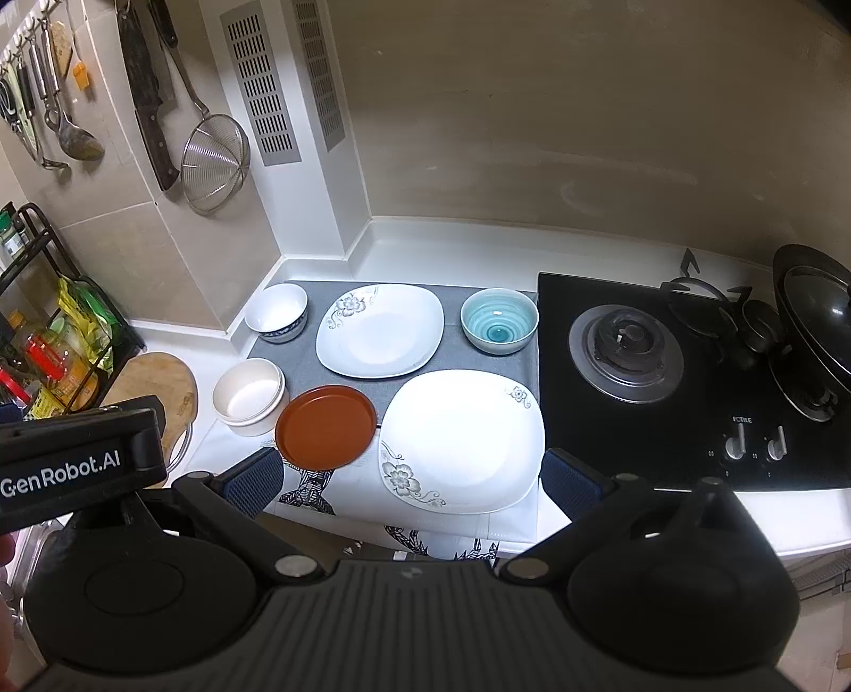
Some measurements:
- Of the two sideways gaps around the wooden board at 164,376, is the gap to the left border the larger one?
[1] yes
[2] no
- [2]
- For the quickest grab of the wooden board at 164,376, should the gripper parked at the left or right edge of the picture be used?
[1] left
[2] right
- [1]
